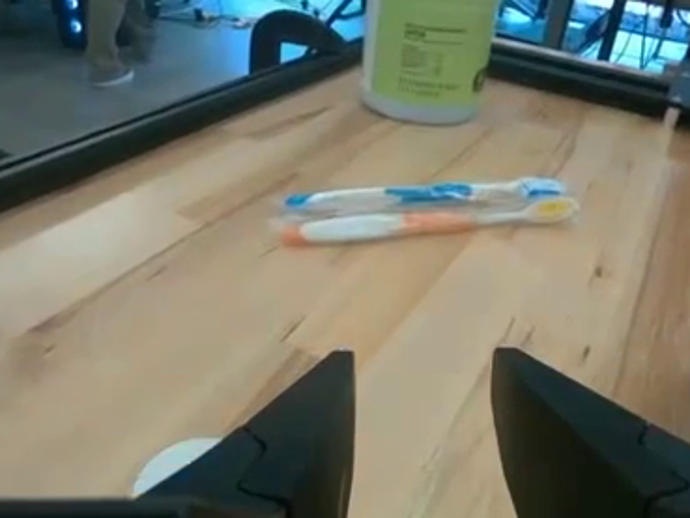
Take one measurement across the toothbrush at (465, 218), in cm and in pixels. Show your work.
True size ≈ 18.6 cm
Edge pixels: (281, 235), (577, 208)
Size in the image = √((577 - 281)² + (235 - 208)²) = 297 px
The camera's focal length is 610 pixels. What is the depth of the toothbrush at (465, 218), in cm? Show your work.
Distance from the camera = focal length × true size / size in the image = 610 × 18.6 / 297 = 38.2 cm
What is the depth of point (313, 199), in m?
0.362
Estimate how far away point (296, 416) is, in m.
0.077
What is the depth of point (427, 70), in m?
0.483
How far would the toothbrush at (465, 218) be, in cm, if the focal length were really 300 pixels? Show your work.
Distance from the camera = focal length × true size / size in the image = 300 × 18.6 / 297 = 18.8 cm
